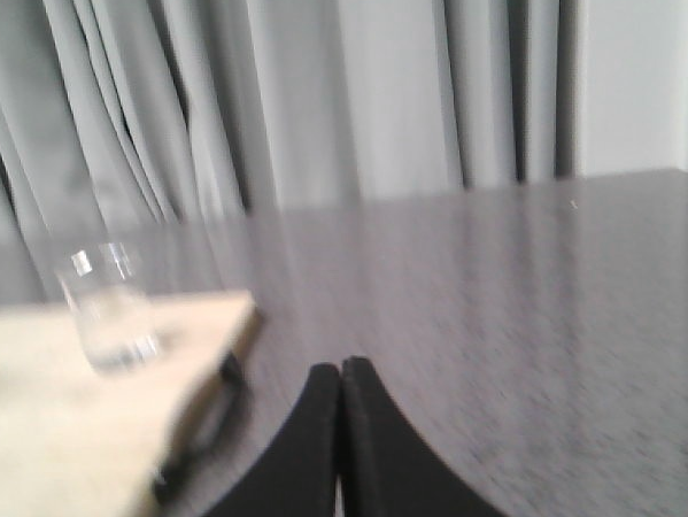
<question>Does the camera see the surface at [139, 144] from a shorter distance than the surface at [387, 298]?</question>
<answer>No.</answer>
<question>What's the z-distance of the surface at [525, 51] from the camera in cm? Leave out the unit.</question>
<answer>69.3</answer>
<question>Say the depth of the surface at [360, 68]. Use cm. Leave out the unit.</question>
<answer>71.9</answer>
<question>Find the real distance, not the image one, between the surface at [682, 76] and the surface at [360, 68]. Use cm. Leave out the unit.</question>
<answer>38.5</answer>
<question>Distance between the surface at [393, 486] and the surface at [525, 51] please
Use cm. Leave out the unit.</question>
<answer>71.6</answer>
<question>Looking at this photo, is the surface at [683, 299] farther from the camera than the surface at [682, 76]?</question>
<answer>No.</answer>
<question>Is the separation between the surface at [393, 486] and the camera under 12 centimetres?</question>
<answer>Yes.</answer>
